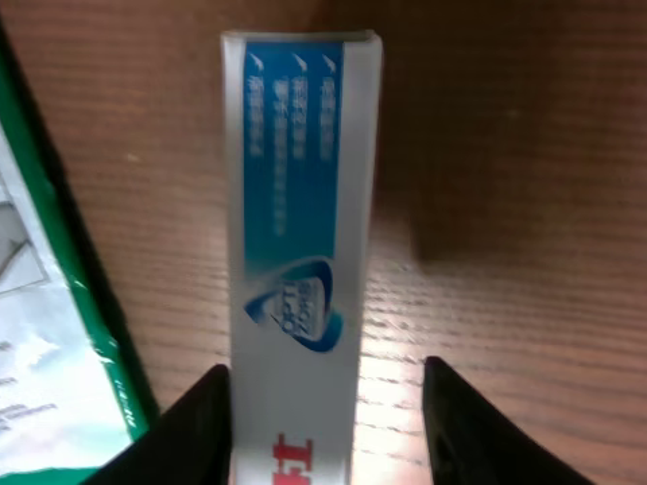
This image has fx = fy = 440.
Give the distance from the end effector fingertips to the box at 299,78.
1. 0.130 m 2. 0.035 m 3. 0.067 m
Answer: 3
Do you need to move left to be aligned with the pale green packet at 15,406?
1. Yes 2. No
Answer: 1
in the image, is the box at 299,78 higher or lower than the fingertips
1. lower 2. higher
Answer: 2
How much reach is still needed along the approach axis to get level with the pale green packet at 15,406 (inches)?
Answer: 1.0 in
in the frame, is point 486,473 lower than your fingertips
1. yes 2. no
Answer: 1
